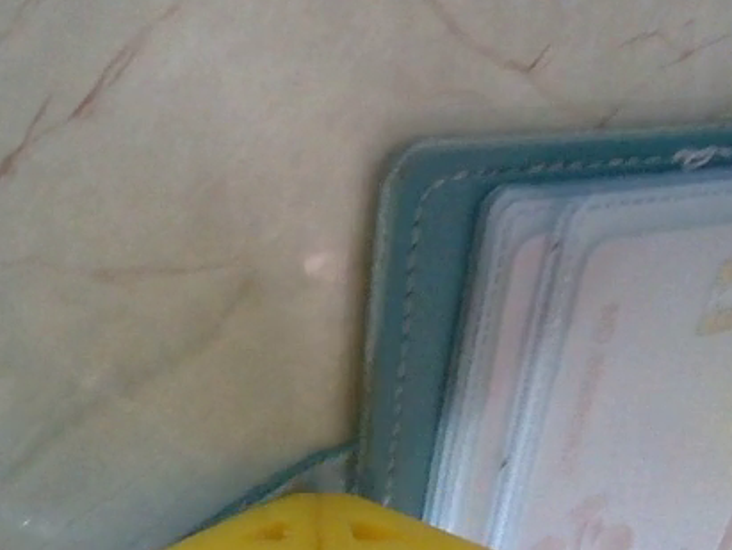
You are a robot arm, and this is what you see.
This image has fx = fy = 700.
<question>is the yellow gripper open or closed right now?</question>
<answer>It looks closed, with the two yellow tips meeting in the middle.</answer>
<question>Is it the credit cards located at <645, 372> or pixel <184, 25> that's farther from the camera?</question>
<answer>The credit cards located at <645, 372>.</answer>
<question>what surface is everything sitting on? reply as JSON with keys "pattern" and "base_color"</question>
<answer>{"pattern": "marble-like with reddish-brown veins", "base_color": "beige"}</answer>
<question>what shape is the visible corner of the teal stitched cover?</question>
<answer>rounded corner</answer>
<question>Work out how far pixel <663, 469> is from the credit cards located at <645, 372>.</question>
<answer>0.9 inches.</answer>
